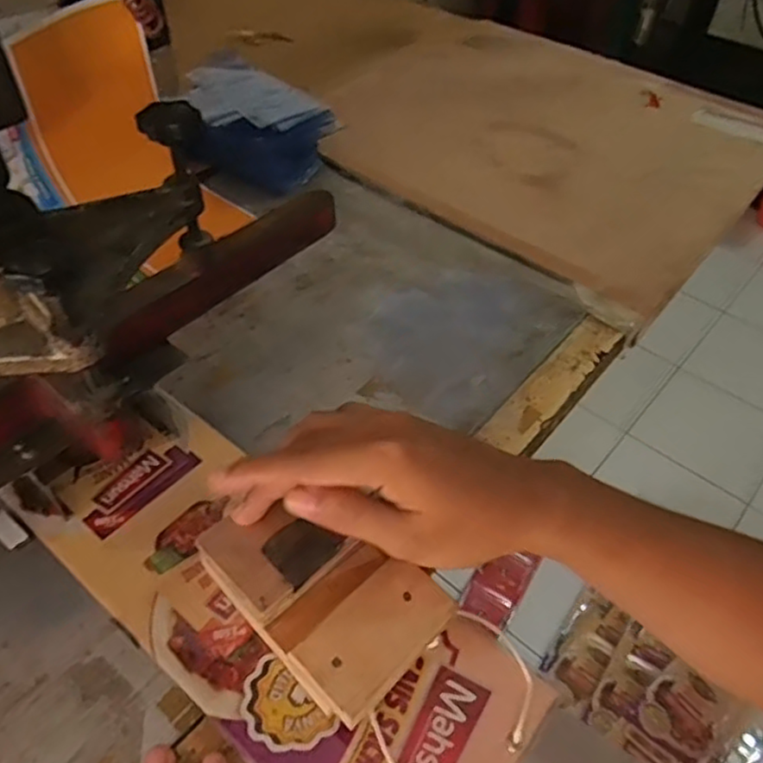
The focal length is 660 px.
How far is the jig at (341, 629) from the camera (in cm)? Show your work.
Endpoints: (220, 520), (384, 695)
True size ≈ 13.1 cm
Apparent size = sqrt((384 - 220)^2 + (695 - 520)^2) = 240 px
Depth = focal length * true size / apparent size = 660 * 13.1 / 240 = 36.0 cm
